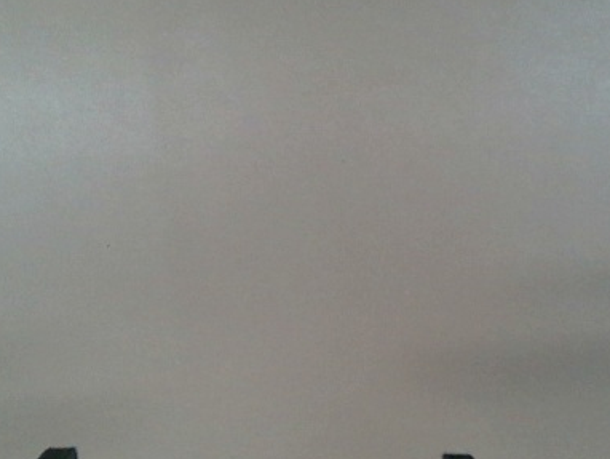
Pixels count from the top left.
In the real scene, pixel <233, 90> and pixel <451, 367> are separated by 31 centimetres, point to point.
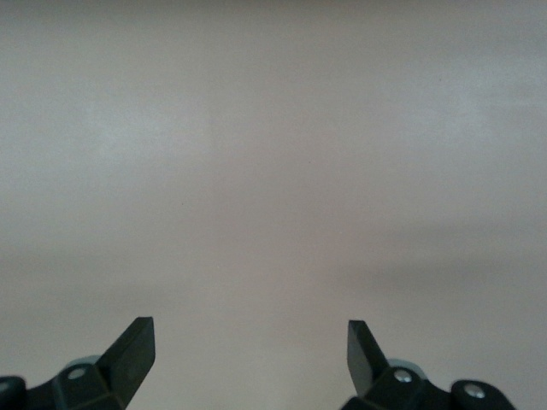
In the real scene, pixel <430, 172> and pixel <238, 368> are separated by 48 centimetres, point to point.
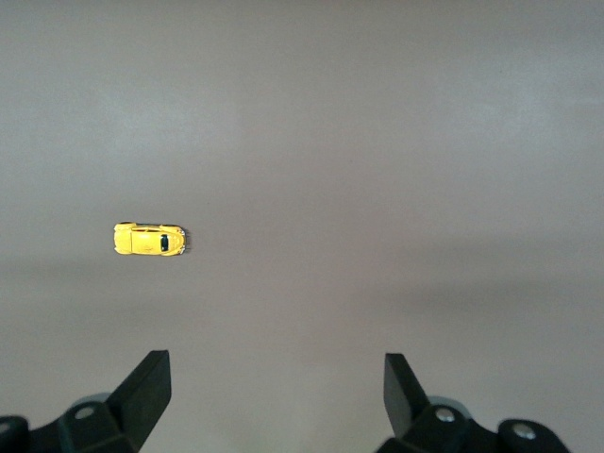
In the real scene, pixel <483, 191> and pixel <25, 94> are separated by 69 centimetres, point to point.
